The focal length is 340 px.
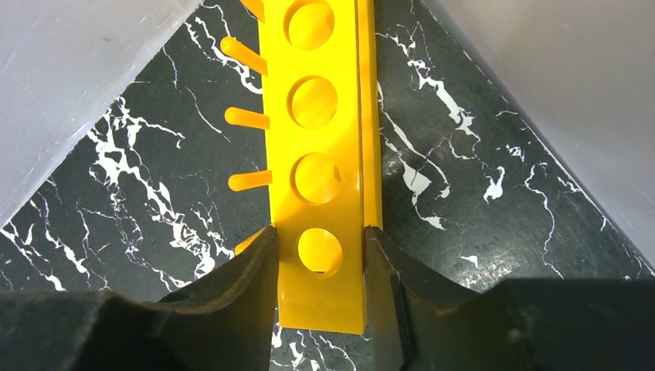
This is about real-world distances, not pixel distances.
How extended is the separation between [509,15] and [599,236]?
5.65 inches

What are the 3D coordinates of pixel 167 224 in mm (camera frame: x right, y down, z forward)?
(-129, 28, 267)

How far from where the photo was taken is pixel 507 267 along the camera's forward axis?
212mm

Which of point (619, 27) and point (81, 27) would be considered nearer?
point (619, 27)

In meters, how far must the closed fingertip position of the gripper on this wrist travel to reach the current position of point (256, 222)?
0.110

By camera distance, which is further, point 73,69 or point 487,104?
point 73,69

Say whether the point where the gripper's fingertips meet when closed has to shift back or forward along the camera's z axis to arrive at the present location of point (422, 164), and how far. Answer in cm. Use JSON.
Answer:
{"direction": "forward", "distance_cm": 6.9}

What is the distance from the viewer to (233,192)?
0.823 ft

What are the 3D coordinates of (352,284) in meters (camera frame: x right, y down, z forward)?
(0.010, 0.041, 0.143)

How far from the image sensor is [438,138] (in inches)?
8.44

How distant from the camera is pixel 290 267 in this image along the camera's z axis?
0.482 feet

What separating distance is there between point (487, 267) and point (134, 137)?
278 millimetres

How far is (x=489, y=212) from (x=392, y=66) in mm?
112

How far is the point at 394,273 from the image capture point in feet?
0.287

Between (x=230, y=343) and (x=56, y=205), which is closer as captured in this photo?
(x=230, y=343)

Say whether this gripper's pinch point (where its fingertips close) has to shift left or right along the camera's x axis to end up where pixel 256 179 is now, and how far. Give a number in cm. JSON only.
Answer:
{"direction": "left", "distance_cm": 2.3}

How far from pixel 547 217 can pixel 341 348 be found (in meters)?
0.164

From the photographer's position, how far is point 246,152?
0.805 ft

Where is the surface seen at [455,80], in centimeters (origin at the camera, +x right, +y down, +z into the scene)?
(8.0, -6.8, 20.9)

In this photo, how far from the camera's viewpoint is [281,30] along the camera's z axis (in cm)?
14.4

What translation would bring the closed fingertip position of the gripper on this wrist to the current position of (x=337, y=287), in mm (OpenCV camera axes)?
(12, 24, -6)

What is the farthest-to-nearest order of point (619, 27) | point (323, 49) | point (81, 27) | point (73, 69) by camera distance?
point (73, 69) > point (81, 27) > point (619, 27) > point (323, 49)

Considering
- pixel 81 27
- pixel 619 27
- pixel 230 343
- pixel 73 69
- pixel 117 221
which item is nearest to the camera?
pixel 230 343

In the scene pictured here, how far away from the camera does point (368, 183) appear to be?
0.147m

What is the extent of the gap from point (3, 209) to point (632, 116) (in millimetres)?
476

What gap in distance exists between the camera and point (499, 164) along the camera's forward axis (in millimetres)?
208

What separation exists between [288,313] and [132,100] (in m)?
0.219
